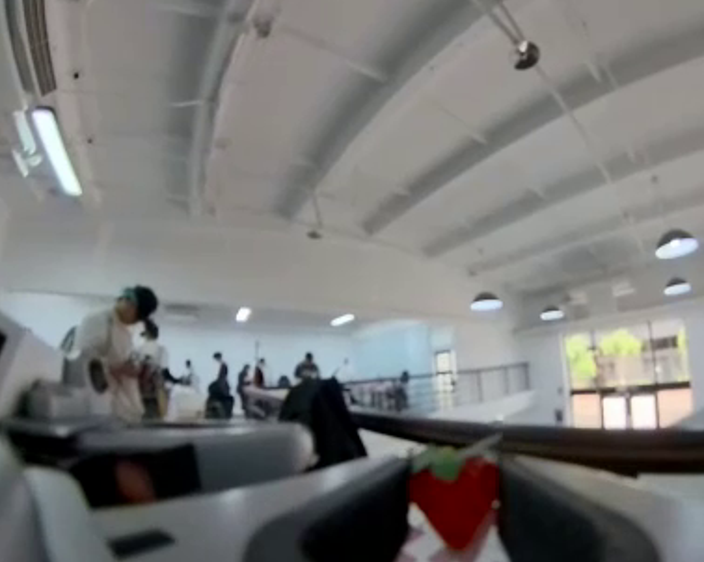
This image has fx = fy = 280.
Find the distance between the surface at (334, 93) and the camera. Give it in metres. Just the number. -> 2.73
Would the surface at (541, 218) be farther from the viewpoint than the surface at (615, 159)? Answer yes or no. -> Yes
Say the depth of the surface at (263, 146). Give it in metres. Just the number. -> 3.42
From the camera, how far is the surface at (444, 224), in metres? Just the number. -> 5.12
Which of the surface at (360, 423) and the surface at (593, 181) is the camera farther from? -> surface at (593, 181)
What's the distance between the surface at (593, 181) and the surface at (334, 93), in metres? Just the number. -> 3.63
